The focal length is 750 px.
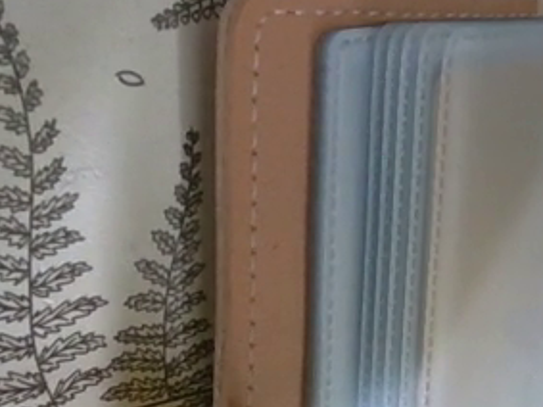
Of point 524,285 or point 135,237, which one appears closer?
point 135,237

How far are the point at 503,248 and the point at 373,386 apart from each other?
2.6cm

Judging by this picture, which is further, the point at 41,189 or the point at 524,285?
the point at 524,285

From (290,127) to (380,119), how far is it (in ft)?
0.037

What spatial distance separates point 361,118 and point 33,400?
5.0cm

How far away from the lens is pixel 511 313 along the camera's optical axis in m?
0.109

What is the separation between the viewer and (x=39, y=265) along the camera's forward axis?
0.256 feet

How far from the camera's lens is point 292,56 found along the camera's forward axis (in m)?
0.086

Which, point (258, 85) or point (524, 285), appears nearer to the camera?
point (258, 85)

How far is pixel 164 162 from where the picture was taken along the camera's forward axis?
0.279ft

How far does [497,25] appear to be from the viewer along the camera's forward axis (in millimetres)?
96

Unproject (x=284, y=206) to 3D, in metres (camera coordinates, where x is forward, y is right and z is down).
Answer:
(0.089, 0.002, 0.000)

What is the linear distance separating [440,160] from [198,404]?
0.141 ft

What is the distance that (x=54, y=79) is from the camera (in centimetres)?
7.5

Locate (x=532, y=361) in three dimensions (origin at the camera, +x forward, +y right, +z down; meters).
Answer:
(0.114, 0.039, 0.024)

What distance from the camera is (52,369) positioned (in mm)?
81

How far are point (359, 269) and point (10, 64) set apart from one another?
0.048 m

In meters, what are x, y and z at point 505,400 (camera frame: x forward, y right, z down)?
(0.112, 0.035, 0.029)

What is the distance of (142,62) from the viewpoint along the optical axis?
81 millimetres

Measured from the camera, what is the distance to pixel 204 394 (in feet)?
0.312
